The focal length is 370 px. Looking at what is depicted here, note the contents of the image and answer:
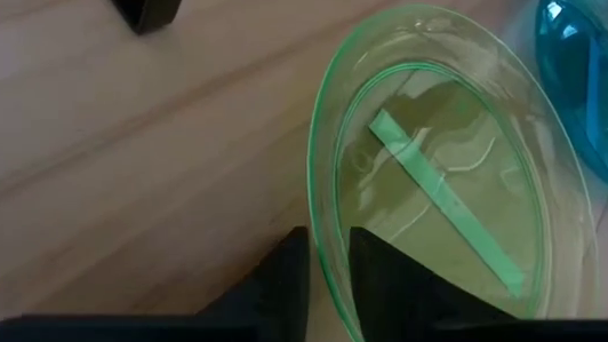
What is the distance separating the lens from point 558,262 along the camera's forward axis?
0.165 metres

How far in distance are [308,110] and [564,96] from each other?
162mm

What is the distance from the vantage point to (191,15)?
106mm

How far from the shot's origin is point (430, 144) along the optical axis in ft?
0.452

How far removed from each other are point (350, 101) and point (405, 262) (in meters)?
0.061

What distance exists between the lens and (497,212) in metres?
0.150

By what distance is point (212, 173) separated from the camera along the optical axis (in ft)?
0.323

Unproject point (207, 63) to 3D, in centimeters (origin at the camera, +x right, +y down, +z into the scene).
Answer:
(-2.7, -3.0, 10.5)

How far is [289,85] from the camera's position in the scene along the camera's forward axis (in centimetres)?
11.4

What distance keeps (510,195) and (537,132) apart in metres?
0.045

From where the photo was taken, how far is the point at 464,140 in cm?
14.9

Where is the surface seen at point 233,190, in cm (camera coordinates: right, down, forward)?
(-1.9, 0.5, 10.0)

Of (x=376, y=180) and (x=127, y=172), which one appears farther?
(x=376, y=180)

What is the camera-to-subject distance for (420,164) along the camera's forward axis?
13.2cm

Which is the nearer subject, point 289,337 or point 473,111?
point 289,337

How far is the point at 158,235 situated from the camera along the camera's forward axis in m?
0.089

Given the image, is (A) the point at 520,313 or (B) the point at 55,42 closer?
(B) the point at 55,42

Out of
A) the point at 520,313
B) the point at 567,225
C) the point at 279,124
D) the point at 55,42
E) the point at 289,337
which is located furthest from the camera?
the point at 567,225

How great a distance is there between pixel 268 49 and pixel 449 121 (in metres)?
0.077

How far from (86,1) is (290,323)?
91 millimetres

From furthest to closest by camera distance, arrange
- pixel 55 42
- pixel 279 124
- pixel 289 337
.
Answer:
pixel 279 124 > pixel 55 42 > pixel 289 337

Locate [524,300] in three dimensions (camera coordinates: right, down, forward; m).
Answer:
(0.089, 0.052, 0.148)

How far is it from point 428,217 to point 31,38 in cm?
12.4
